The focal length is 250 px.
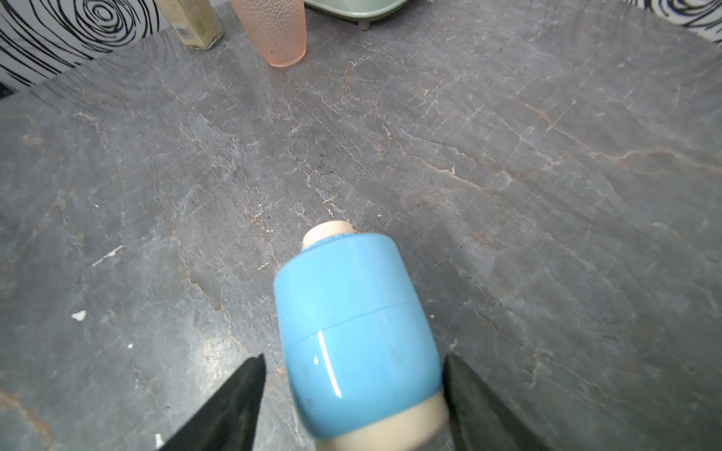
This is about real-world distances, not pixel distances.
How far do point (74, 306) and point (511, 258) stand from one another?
32.2 centimetres

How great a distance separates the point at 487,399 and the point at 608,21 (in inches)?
14.30

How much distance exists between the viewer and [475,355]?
0.476ft

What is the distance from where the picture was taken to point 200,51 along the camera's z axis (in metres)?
0.327

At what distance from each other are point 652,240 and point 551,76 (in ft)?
0.501

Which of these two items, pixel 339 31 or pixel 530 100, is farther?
pixel 339 31

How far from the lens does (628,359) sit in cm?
13.5

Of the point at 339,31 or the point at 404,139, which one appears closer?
the point at 404,139

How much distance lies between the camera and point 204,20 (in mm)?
307

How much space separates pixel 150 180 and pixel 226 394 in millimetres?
244

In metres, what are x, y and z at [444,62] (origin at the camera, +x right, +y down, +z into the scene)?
(0.092, -0.154, 0.255)

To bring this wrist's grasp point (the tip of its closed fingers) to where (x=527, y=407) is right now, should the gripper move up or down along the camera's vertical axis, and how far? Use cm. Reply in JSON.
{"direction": "down", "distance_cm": 3.9}

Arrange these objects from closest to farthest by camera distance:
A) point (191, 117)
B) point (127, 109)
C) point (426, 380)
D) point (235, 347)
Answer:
point (426, 380)
point (235, 347)
point (191, 117)
point (127, 109)

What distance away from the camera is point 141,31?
41.2 centimetres

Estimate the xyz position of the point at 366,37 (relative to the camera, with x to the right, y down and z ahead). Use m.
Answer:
(0.015, -0.203, 0.292)

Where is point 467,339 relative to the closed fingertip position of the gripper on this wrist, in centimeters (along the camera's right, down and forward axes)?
(6.7, 1.3, 5.4)

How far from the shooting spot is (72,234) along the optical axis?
22.5 centimetres

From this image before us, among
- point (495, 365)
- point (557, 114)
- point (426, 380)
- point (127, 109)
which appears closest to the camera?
point (426, 380)

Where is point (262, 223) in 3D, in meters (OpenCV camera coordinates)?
(-0.073, -0.001, 0.203)

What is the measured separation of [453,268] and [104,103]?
0.427 meters

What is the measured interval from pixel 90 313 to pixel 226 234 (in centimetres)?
11.1

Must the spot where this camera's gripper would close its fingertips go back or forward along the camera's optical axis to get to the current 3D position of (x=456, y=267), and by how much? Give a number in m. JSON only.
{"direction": "forward", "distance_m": 0.073}

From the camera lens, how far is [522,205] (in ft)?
0.590

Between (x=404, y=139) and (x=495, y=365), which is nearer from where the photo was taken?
(x=495, y=365)

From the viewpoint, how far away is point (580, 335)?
143mm

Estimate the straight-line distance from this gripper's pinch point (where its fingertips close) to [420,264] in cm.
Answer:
9.2

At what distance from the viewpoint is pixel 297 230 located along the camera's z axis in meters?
0.196
